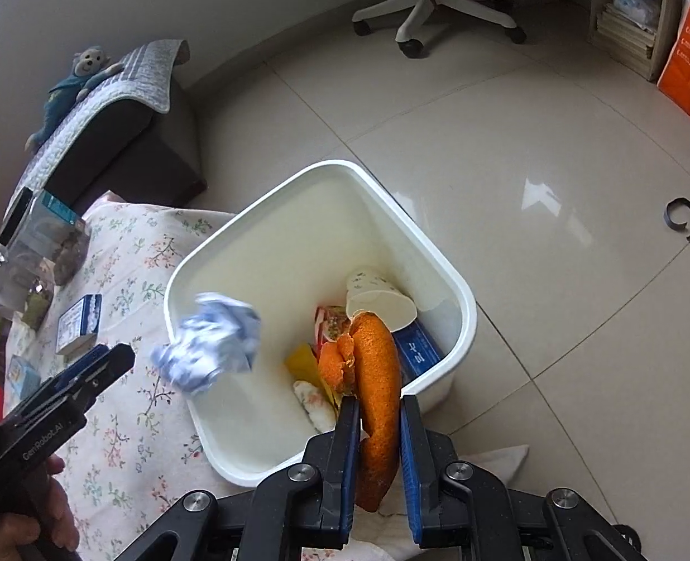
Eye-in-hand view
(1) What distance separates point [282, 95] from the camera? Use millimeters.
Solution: 930 millimeters
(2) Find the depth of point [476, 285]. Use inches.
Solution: 19 inches
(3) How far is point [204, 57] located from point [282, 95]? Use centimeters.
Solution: 45 centimeters
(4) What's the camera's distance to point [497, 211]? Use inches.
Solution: 21 inches
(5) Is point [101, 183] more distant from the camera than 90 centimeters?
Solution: no
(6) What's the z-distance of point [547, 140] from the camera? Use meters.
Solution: 0.57 meters
